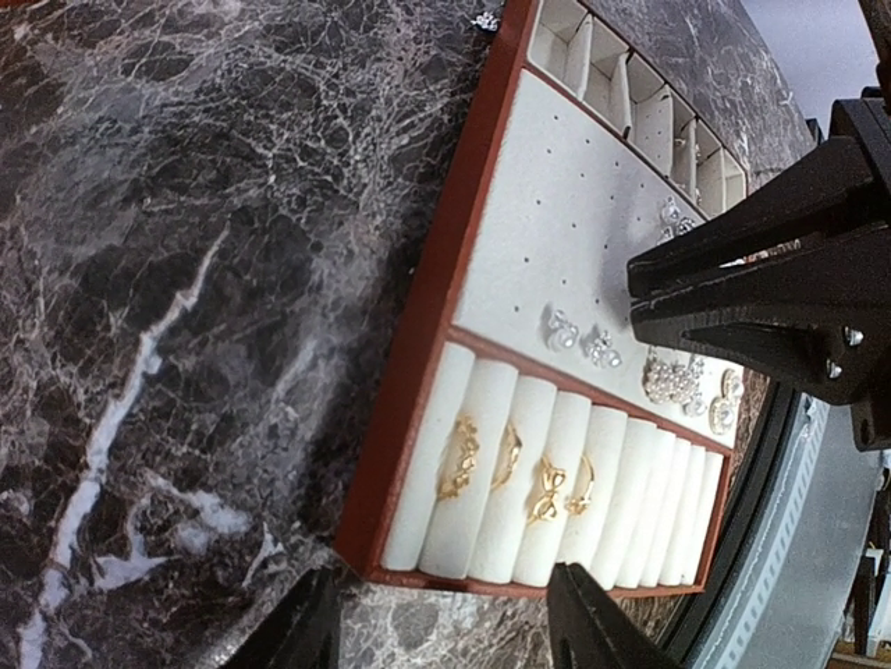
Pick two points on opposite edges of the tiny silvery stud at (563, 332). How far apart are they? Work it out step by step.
True size: about 1.0 cm
Opposite edges: (563, 312), (563, 350)
Size in pixels = 350 - 312 = 38 px
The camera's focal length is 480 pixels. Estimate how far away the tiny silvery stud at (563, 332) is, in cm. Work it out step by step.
Distance = focal length * true size / size in pixels = 480 * 1.0 / 38 = 12.6 cm
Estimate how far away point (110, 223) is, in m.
0.094
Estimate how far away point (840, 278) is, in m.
0.081
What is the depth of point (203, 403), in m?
0.103
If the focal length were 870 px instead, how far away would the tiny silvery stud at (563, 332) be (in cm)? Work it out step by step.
Distance = focal length * true size / size in pixels = 870 * 1.0 / 38 = 22.9 cm
